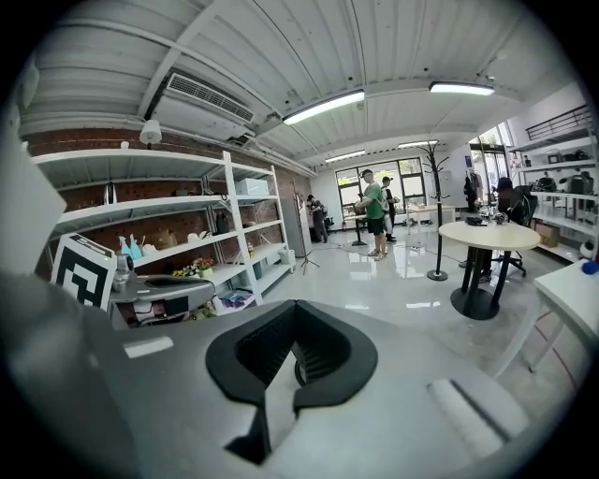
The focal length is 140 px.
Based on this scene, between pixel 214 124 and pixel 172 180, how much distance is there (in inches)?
36.95

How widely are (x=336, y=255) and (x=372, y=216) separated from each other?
1.181 metres

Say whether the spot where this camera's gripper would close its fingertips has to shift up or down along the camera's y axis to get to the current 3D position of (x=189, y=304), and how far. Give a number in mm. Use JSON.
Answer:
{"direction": "down", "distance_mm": 27}

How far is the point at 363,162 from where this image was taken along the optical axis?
15.550ft

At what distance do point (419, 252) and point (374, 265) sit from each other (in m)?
1.046

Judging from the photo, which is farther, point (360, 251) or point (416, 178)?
point (416, 178)

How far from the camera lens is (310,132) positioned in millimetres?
2780

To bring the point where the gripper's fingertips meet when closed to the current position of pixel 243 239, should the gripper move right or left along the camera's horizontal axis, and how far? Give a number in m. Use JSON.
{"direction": "left", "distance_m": 0.645}

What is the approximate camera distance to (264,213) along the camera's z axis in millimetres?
3032

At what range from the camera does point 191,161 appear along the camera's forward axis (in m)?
1.110

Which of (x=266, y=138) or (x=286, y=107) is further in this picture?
(x=266, y=138)

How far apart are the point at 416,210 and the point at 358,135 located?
93.48 inches

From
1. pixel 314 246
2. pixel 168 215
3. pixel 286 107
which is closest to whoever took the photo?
pixel 168 215

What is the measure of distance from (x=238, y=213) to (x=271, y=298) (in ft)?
3.949

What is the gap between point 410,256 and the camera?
7.059ft

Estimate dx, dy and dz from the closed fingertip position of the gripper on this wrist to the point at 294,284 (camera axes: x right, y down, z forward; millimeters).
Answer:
(-65, 675, 2038)

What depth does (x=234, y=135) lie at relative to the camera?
183.0cm

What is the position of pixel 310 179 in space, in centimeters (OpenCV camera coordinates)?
(48.0, -251.7, 572.2)

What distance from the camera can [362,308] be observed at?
1.320 m

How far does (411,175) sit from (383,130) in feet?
8.657

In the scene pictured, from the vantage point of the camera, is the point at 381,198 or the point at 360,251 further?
the point at 360,251

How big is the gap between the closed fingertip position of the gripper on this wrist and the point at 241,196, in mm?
1758

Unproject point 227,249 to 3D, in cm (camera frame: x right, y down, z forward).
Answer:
(-110.9, 17.1, 206.8)

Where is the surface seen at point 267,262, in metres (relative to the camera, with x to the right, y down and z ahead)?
(-0.654, 0.496, 2.847)

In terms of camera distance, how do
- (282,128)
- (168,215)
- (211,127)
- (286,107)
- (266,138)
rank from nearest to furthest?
1. (168,215)
2. (211,127)
3. (286,107)
4. (282,128)
5. (266,138)

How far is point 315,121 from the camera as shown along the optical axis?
7.706ft

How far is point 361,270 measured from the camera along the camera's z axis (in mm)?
2140
